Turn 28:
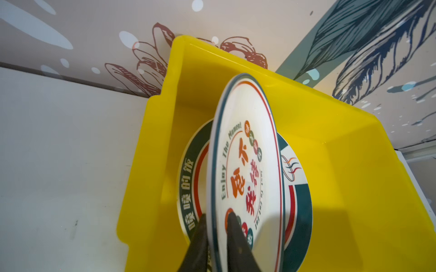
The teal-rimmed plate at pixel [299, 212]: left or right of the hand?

right

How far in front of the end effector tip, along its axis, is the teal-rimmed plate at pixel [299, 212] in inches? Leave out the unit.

3.3

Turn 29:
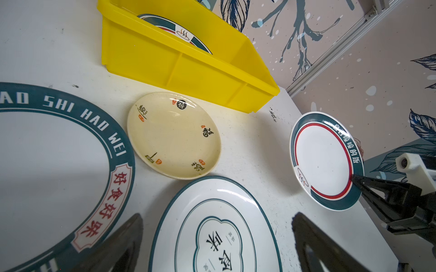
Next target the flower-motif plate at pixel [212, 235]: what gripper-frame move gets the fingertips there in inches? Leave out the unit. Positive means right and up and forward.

(-0.2, -4.4, 2.3)

